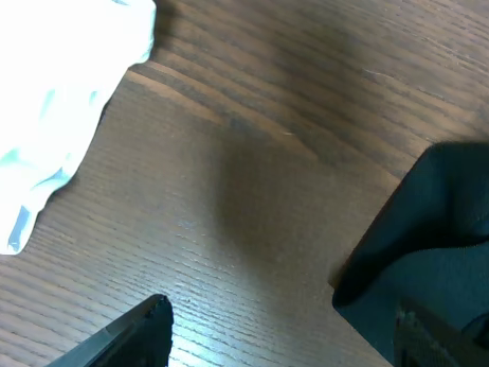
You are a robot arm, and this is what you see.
Question: If a crop mistakenly cut the part of the cloth located at (38,56) out of the photo, which half was removed, left or right?
Answer: Left

Question: Would nudging the camera rightward bring the cloth located at (38,56) closer to the middle of the view?
Answer: No

